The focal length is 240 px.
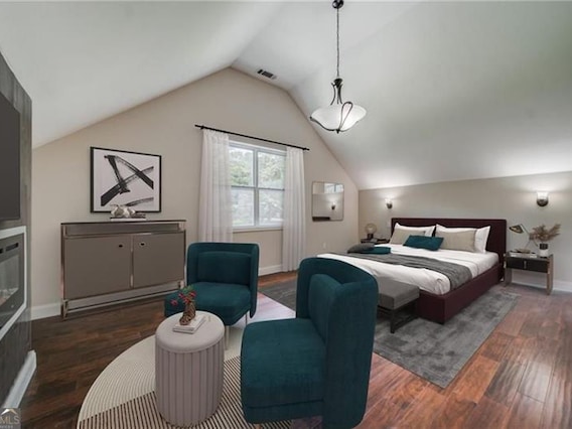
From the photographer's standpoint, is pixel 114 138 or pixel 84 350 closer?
pixel 84 350

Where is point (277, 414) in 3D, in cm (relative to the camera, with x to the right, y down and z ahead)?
(-4, 91, 111)

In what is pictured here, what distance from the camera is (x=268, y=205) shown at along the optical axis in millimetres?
4742

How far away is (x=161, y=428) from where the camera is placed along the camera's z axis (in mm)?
1323

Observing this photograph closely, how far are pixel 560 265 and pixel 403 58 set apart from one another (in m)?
3.92

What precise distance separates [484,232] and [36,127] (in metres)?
6.19

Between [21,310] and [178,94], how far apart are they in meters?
3.17

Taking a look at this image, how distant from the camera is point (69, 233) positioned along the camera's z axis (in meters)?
2.55

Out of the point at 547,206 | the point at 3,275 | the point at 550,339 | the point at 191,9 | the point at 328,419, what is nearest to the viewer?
the point at 328,419

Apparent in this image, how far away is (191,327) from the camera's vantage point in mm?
1424

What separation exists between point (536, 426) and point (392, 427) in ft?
2.67

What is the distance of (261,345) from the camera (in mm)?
1362

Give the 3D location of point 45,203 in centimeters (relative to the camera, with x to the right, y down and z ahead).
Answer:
(-276, -12, 271)

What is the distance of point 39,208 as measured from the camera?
8.79 feet

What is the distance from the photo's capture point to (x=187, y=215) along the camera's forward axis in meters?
3.69

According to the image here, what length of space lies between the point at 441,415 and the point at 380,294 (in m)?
1.09

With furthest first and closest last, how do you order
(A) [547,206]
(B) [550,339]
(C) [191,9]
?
(A) [547,206] > (B) [550,339] > (C) [191,9]

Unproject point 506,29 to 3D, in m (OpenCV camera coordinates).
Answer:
(2.40, -2.02, 2.72)

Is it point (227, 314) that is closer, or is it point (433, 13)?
point (227, 314)

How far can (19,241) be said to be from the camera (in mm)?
1549

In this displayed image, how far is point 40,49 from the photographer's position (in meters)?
1.39

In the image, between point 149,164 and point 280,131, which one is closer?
point 149,164

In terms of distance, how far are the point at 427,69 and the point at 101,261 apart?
15.8ft
